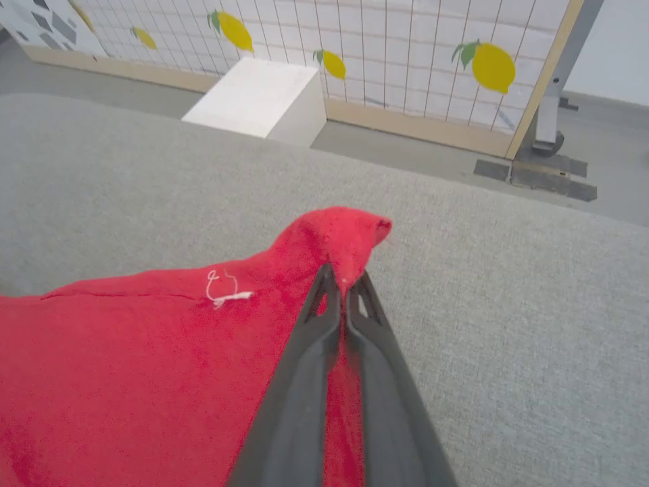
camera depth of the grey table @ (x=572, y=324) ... 8.1 inches
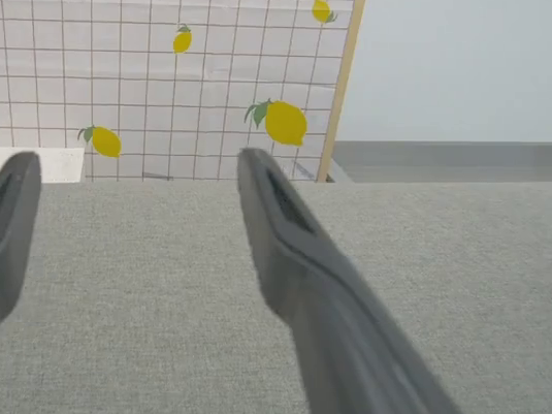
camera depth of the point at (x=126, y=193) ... 15.7 inches
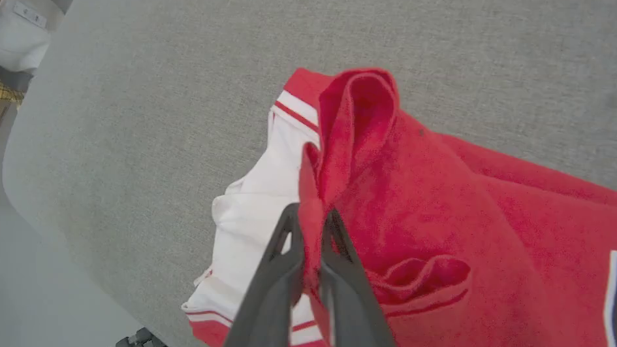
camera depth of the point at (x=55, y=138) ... 14.8 inches
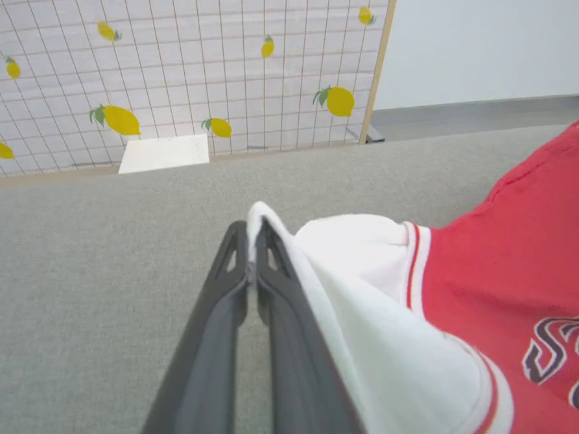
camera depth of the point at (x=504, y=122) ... 49.7 inches
